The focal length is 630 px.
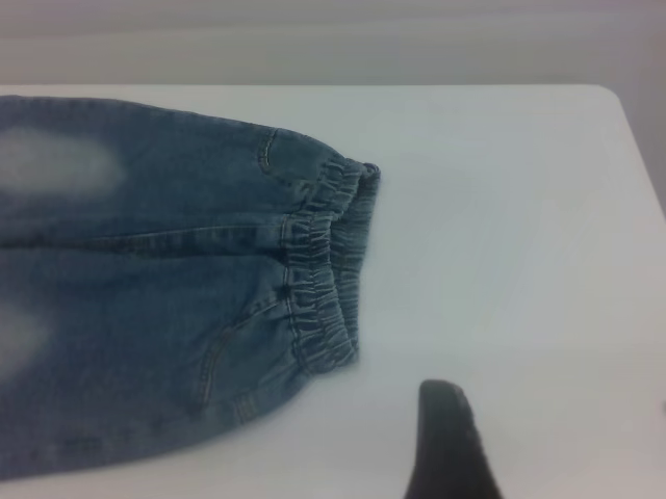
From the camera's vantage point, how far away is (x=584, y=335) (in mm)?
506

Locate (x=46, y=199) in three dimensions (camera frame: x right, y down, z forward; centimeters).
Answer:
(-27.7, -5.6, 62.9)

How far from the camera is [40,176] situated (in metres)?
0.650

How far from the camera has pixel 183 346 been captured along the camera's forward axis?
501mm

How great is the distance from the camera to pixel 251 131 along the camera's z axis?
68.7cm

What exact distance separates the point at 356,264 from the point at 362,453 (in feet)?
0.560

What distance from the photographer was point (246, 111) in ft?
2.328

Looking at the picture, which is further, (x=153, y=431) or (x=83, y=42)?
(x=83, y=42)

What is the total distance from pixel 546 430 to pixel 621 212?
0.241 metres

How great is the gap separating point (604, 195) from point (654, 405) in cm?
21.8

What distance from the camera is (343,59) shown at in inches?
31.53

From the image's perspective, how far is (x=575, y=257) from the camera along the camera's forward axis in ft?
1.829

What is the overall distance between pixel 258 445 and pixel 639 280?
0.343 metres

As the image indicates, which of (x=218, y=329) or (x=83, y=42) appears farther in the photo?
(x=83, y=42)

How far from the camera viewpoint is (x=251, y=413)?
468 millimetres

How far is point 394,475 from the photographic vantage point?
0.440 meters

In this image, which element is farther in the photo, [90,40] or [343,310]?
[90,40]

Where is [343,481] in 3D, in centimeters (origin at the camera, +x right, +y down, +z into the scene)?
(1.1, 15.6, 43.8)

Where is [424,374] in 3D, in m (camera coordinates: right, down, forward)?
(0.074, 0.092, 0.489)

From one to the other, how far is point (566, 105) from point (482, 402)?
0.381 metres

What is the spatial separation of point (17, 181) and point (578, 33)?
0.652 meters
